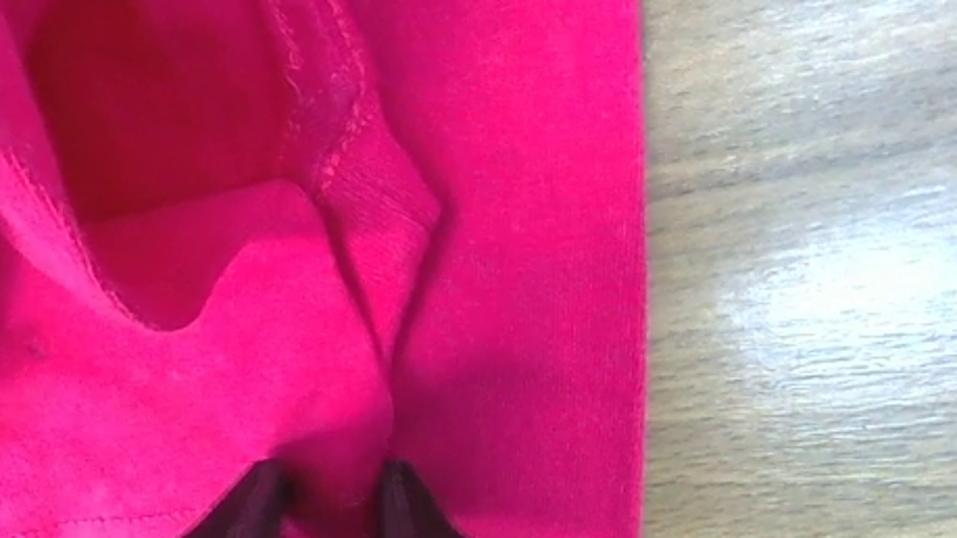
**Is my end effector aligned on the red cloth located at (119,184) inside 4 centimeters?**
no

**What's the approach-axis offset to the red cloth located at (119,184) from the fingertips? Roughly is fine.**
Approx. 0.03 meters.

